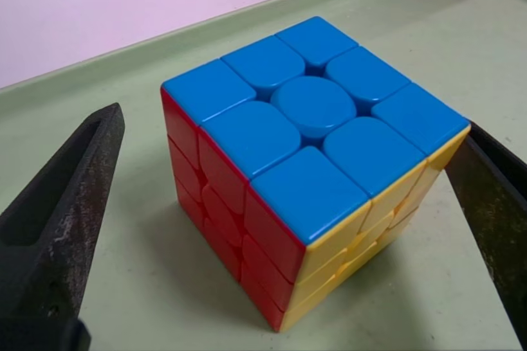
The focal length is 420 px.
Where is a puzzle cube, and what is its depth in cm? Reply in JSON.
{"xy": [314, 143], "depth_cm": 9.5}
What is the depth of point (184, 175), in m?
0.12
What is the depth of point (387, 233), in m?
0.12
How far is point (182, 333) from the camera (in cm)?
11.7
